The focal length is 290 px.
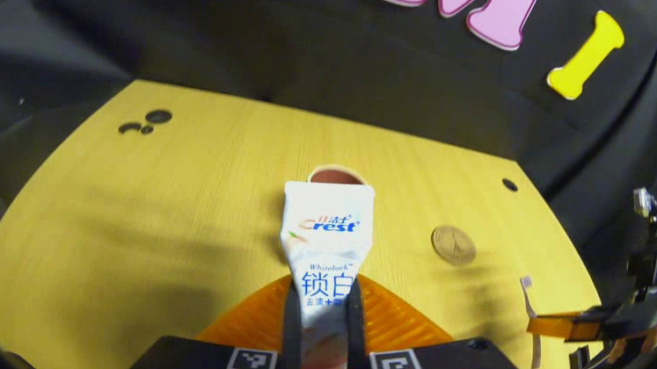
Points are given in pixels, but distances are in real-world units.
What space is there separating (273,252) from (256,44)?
38.9 cm

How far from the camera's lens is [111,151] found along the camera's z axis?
0.34 m

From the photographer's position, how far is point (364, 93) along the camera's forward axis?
53.0 centimetres

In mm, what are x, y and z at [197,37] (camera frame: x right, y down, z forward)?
(-238, -293, 399)

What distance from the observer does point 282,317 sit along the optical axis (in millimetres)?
102

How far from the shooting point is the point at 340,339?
0.361 feet

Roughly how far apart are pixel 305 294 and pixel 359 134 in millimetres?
490

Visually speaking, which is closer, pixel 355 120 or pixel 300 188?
pixel 300 188

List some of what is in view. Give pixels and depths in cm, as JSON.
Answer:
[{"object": "toothpaste", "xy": [326, 246], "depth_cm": 13.0}]

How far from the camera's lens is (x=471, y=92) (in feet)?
1.69

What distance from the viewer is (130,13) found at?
31.9cm

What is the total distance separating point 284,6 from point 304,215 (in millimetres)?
411

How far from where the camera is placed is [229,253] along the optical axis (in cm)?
30.7

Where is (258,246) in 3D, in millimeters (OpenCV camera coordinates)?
(-84, 86, 326)

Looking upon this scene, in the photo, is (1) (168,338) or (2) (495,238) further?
(2) (495,238)

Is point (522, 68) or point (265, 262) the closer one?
point (265, 262)

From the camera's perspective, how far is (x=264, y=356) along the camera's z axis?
69mm

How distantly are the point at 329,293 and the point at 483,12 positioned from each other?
0.54 metres
